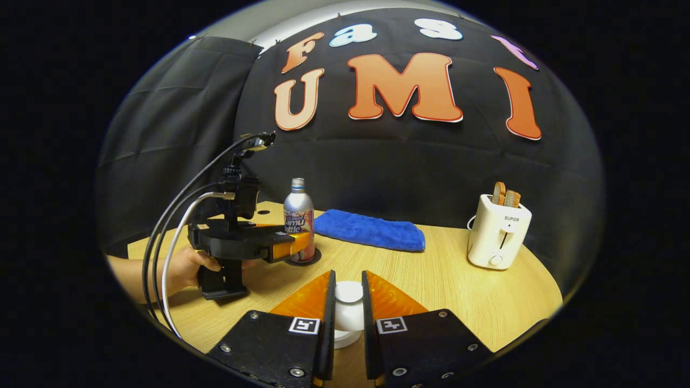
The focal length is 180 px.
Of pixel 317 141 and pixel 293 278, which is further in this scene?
pixel 317 141

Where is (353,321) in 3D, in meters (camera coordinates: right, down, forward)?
(0.005, 0.094, 0.088)

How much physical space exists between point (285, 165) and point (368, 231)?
1.613 ft

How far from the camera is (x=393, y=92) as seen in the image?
0.433 metres

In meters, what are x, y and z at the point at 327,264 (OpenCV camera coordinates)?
(-0.043, 0.166, 0.356)

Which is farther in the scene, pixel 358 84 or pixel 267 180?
pixel 267 180

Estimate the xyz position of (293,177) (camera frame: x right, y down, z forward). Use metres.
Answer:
(-0.232, -0.107, 0.718)

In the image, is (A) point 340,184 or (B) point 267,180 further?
(B) point 267,180

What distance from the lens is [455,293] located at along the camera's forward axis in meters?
0.224

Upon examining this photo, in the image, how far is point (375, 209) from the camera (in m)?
0.614

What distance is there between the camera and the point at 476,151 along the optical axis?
37.9cm

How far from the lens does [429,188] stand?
0.501m

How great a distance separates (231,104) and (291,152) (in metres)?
0.663

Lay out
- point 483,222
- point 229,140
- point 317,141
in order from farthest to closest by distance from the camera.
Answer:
point 229,140 → point 317,141 → point 483,222

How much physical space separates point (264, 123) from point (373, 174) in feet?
2.024

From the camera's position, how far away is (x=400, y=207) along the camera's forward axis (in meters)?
0.570

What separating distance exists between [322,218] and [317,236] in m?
0.107

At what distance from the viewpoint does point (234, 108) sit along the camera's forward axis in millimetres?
767

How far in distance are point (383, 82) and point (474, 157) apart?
39.1 cm

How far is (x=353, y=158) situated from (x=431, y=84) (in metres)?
0.395

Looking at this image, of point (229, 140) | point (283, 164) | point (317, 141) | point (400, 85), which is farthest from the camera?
point (229, 140)

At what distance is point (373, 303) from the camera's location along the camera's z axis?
9.4cm

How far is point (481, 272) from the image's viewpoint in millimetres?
262
